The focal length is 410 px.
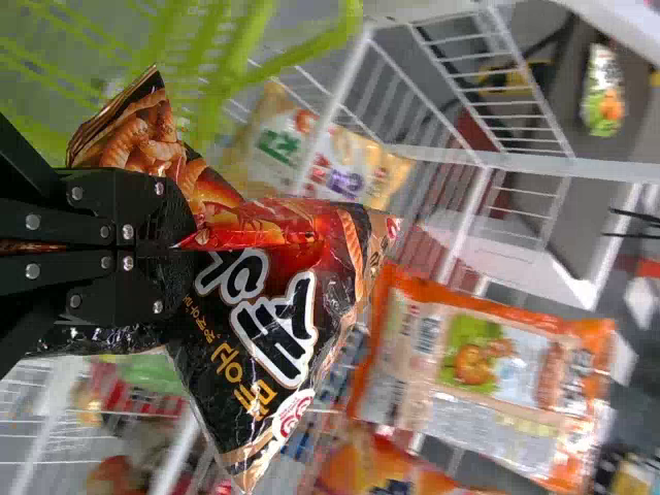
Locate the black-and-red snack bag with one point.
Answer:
(284, 309)

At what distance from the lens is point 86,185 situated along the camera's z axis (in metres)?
0.11

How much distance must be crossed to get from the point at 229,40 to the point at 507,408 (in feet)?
1.27

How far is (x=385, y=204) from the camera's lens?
1.934 feet

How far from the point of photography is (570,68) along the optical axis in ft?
3.26

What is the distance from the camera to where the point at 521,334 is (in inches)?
14.06

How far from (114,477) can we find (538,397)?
0.52m

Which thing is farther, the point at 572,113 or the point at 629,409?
the point at 629,409

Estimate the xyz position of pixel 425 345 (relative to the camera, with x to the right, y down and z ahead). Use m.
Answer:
(0.082, 0.092, 0.368)

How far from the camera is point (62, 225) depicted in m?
0.10

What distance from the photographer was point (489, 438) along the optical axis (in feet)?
1.18

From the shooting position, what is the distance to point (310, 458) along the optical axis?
452 millimetres

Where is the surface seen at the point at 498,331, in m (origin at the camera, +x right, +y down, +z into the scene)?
(0.146, 0.077, 0.360)

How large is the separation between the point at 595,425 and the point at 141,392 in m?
0.54

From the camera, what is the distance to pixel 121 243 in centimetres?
12.3

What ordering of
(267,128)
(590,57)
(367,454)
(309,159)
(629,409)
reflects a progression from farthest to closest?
(629,409)
(590,57)
(267,128)
(367,454)
(309,159)

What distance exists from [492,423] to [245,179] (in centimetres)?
40.9

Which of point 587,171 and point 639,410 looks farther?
point 639,410
